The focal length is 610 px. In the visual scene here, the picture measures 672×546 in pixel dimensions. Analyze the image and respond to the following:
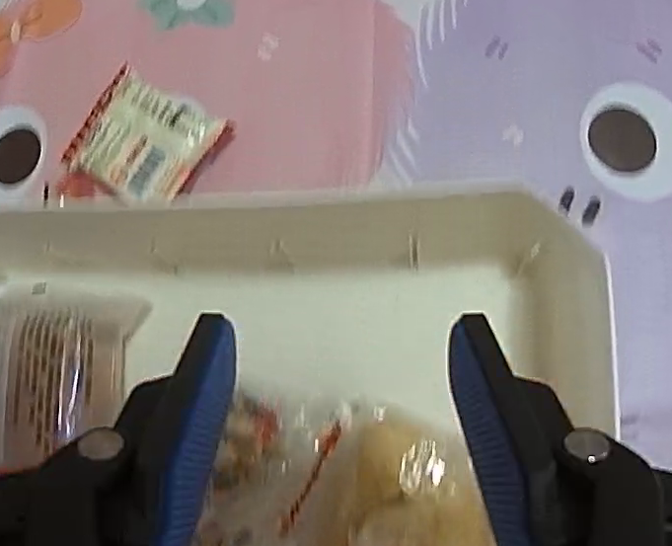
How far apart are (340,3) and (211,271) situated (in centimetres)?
17.2

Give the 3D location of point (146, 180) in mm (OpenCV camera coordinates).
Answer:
(-101, -47, 306)

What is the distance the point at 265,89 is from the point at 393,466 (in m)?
0.208

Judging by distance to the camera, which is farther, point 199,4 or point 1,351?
point 199,4

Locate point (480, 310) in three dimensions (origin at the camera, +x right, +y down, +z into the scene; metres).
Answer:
(0.068, 0.019, 0.280)

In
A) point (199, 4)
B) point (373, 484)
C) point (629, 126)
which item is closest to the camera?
point (373, 484)

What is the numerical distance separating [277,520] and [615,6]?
0.332m

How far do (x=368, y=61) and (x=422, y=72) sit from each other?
3.1cm

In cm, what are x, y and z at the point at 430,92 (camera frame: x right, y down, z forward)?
(5.1, -9.5, 30.8)

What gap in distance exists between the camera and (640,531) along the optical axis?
65 mm

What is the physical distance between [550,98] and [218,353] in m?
0.253

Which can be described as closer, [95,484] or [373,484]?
[95,484]

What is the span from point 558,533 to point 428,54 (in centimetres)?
28.7

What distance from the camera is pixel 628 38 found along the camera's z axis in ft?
0.981

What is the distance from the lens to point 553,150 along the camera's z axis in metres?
0.293

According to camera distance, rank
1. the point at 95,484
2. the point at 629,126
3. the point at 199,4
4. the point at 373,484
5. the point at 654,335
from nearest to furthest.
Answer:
the point at 95,484 → the point at 373,484 → the point at 654,335 → the point at 629,126 → the point at 199,4

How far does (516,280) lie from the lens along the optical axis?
27.7 centimetres

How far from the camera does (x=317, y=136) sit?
31.1cm

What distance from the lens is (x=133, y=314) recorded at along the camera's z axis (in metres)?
0.290

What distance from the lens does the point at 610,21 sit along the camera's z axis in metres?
0.303

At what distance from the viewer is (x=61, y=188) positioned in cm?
32.4

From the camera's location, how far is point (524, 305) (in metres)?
0.275
